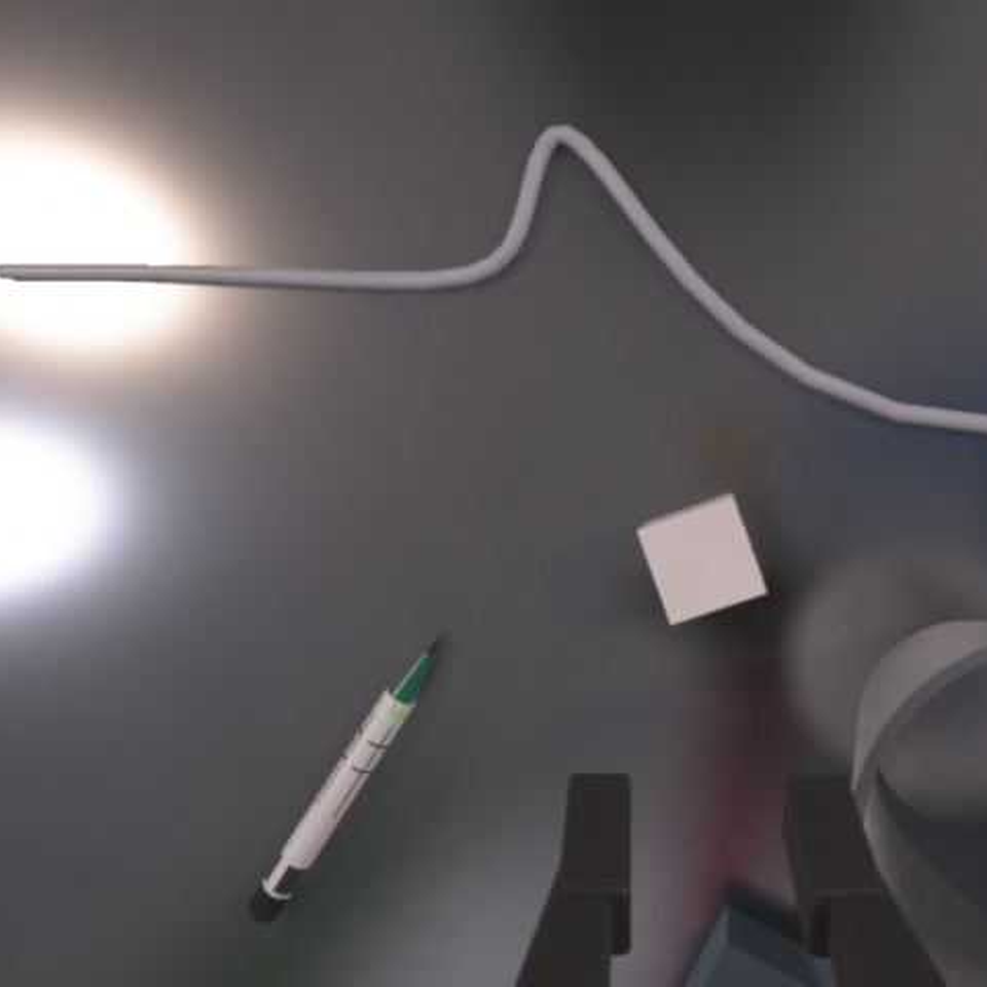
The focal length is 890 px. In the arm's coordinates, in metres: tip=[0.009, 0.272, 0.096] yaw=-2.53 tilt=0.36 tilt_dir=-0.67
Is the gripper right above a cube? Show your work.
Cube: at (702, 558)
Spot straight below the gripper: (717, 617)
Offset right in the picture ~ -0.004 m
Offset up in the picture ~ 0.021 m
Picture right, in the arm's axes = (cos(yaw), sin(yaw)) = (cos(-2.53), sin(-2.53)) = (-0.819, -0.574)
Picture up, in the arm's axes = (-sin(yaw), cos(yaw)) = (0.574, -0.819)
Move = offset right * picture right + offset up * picture up = -0.004 * (-0.819, -0.574) + 0.021 * (0.574, -0.819) = (0.015, -0.015) m
Target = tip + move = (0.009, 0.272) + (0.015, -0.015) = (0.024, 0.257) m
Length of the move = sqrt(0.015**2 + (-0.015)**2) = 0.021 m
Lined up (within 0.02 m)? 0.021 >= 0.02, so no
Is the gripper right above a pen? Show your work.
Pen: at (340, 790)
Spot straight below the gripper: (717, 617)
Offset right in the picture ~ -0.111 m
Offset up in the picture ~ -0.053 m
Picture right, in the arm's axes = (cos(yaw), sin(yaw)) = (cos(-2.53), sin(-2.53)) = (-0.819, -0.574)
Picture up, in the arm's axes = (-sin(yaw), cos(yaw)) = (0.574, -0.819)
Move = offset right * picture right + offset up * picture up = -0.111 * (-0.819, -0.574) + (-0.053) * (0.574, -0.819) = (0.060, 0.107) m
Target = tip + move = (0.009, 0.272) + (0.060, 0.107) = (0.069, 0.379) m
Length of the move = sqrt(0.060**2 + 0.107**2) = 0.123 m
Lined up (within 0.02 m)? 0.123 >= 0.02, so no
